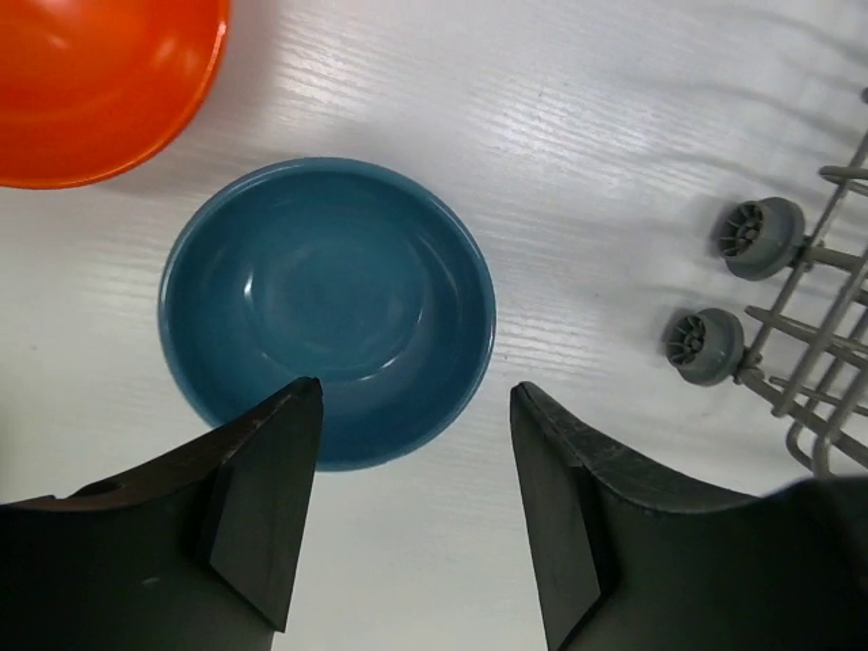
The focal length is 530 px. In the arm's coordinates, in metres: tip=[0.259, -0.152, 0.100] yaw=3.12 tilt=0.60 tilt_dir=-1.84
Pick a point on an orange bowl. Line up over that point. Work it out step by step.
Orange bowl: pixel (103, 77)
Going straight down, the gripper lands at: (392, 313)
Offset right in the picture ≈ -0.096 m
Offset up in the picture ≈ 0.091 m
Picture right, in the arm's axes = (cos(yaw), sin(yaw)) = (cos(3.12), sin(3.12)) = (-1.000, 0.022)
Picture up, in the arm's axes = (-sin(yaw), cos(yaw)) = (-0.022, -1.000)
Move = offset right × picture right + offset up × picture up = -0.096 × (-1.000, 0.022) + 0.091 × (-0.022, -1.000) = (0.094, -0.093) m
Goal = tip + move = (0.259, -0.152) + (0.094, -0.093) = (0.353, -0.245) m
Distance to move = √(0.094² + (-0.093)²) = 0.132 m
Lined up already (within 0.02 m)? 0.132 ≥ 0.02, so no
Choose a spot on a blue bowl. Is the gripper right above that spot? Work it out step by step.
Blue bowl: pixel (327, 270)
Going straight down, the gripper lands at: (392, 313)
Offset right in the picture ≈ -0.026 m
Offset up in the picture ≈ 0.020 m
Picture right, in the arm's axes = (cos(yaw), sin(yaw)) = (cos(3.12), sin(3.12)) = (-1.000, 0.022)
Picture up, in the arm's axes = (-sin(yaw), cos(yaw)) = (-0.022, -1.000)
Move = offset right × picture right + offset up × picture up = -0.026 × (-1.000, 0.022) + 0.020 × (-0.022, -1.000) = (0.026, -0.021) m
Goal = tip + move = (0.259, -0.152) + (0.026, -0.021) = (0.285, -0.173) m
Distance to move = √(0.026² + (-0.021)²) = 0.033 m
Lined up (within 0.02 m)? 0.033 ≥ 0.02, so no
